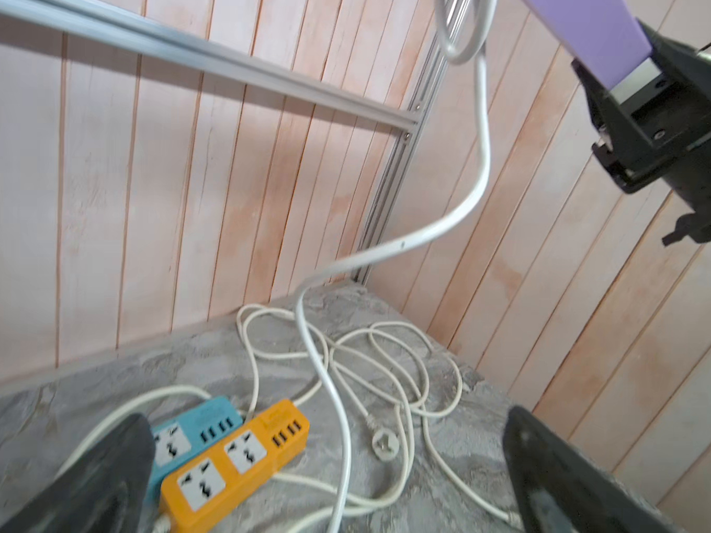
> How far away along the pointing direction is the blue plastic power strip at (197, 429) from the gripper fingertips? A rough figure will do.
About 18 cm, forward only.
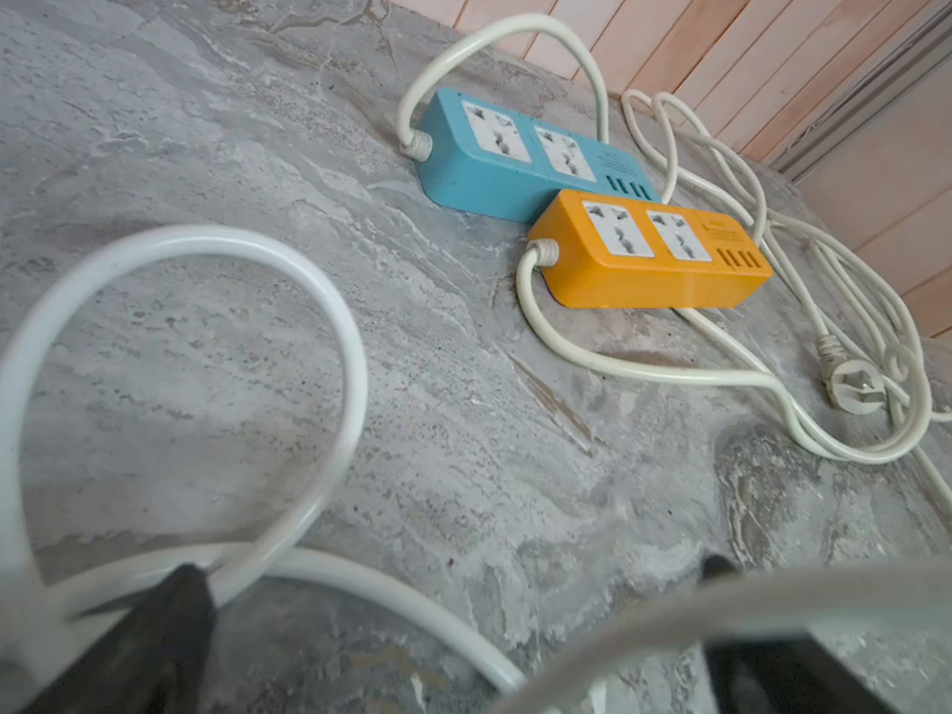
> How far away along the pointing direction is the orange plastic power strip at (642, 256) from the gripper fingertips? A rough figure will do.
About 18 cm, forward only.
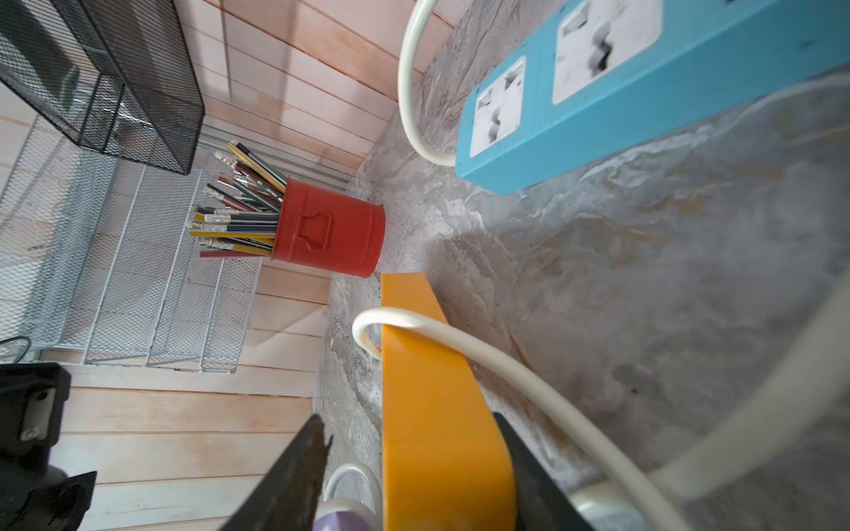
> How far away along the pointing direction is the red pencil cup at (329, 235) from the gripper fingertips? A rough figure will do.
About 24 cm, forward only.
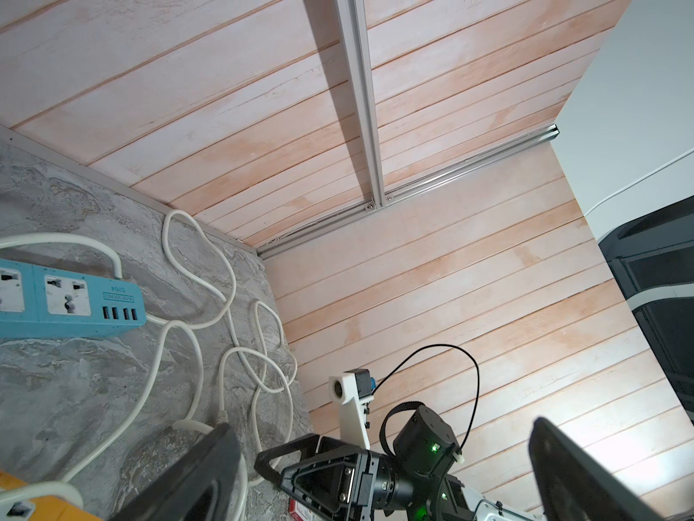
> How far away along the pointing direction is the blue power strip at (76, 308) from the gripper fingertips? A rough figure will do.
About 16 cm, forward only.
